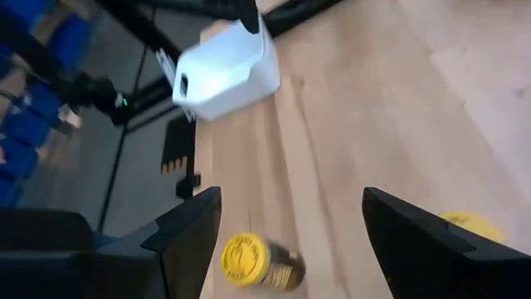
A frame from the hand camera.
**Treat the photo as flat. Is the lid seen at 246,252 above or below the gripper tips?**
below

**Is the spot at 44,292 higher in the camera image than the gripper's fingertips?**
no

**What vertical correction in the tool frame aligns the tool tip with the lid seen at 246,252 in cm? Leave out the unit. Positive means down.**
+12.3

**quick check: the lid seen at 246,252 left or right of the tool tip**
left

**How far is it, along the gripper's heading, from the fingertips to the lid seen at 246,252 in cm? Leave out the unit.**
10.8

